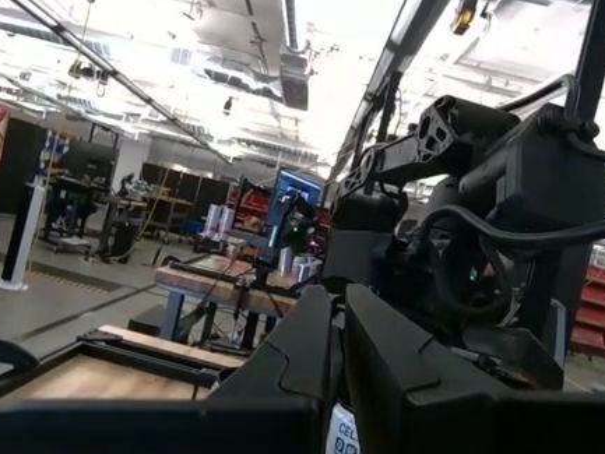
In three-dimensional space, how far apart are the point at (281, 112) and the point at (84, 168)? 7.6 feet
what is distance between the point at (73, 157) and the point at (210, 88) 5.6 feet
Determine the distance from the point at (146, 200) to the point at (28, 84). 5.9 feet
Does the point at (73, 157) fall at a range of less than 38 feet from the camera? yes
